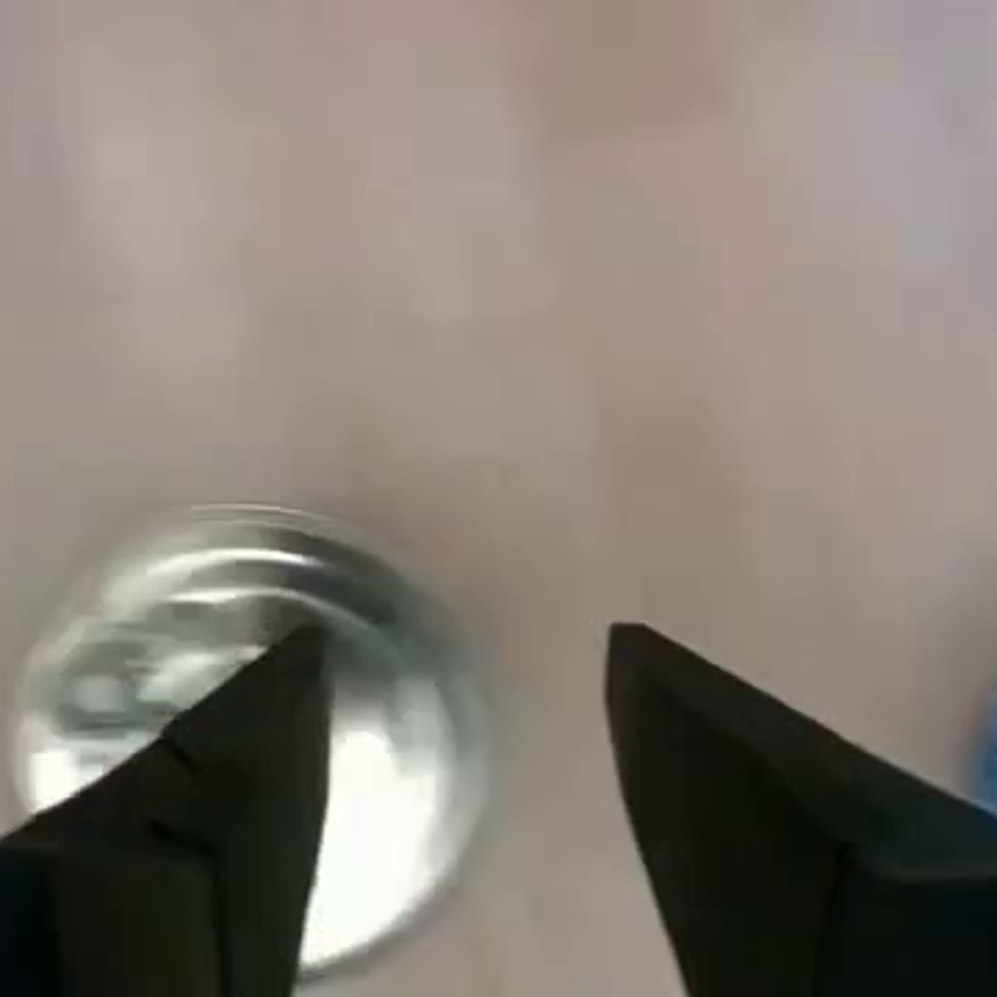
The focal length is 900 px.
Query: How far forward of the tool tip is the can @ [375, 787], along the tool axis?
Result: 2.7 inches
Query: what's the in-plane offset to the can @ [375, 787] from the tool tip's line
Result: 0.4 inches left; 2.8 inches down
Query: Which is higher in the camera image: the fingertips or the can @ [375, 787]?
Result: the fingertips
